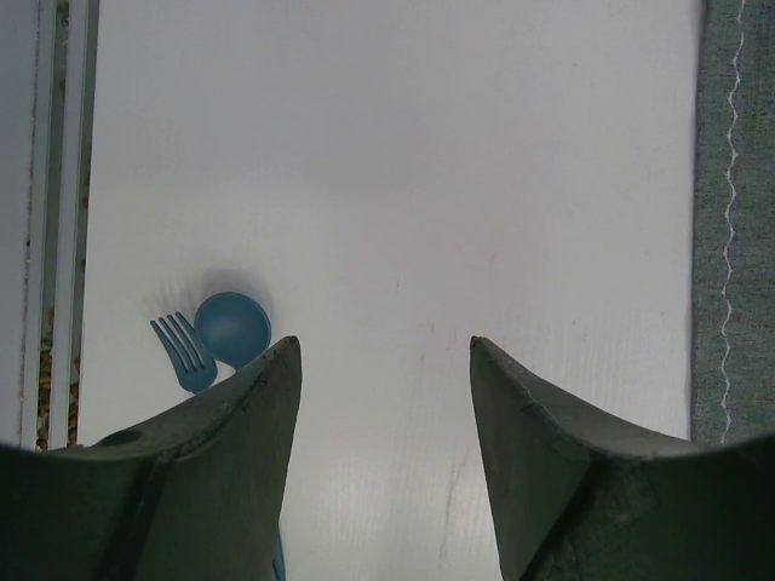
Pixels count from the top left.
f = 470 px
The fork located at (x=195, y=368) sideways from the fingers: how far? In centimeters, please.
11.0 cm to the left
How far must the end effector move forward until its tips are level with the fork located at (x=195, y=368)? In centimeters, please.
5.9 cm
